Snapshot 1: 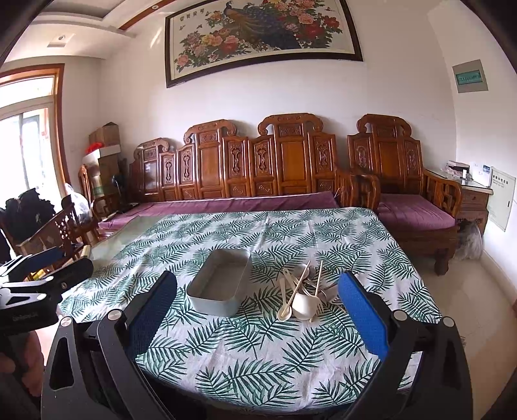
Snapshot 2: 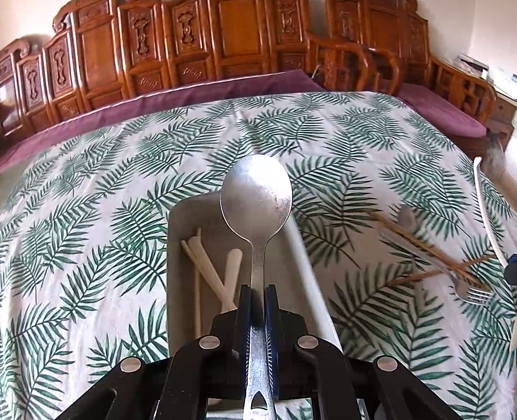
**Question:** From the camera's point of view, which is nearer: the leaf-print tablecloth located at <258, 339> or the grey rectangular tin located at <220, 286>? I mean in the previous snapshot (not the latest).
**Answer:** leaf-print tablecloth

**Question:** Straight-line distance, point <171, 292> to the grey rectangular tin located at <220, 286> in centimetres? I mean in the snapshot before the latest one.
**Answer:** 43.6

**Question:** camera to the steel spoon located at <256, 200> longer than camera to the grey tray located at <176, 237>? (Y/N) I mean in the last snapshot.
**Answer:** N

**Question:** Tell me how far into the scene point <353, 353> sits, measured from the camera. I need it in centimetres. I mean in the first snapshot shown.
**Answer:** 27.7

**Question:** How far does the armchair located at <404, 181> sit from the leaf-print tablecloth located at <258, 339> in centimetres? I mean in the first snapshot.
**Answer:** 163.2

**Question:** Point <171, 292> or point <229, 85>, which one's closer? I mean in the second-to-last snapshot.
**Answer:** point <171, 292>

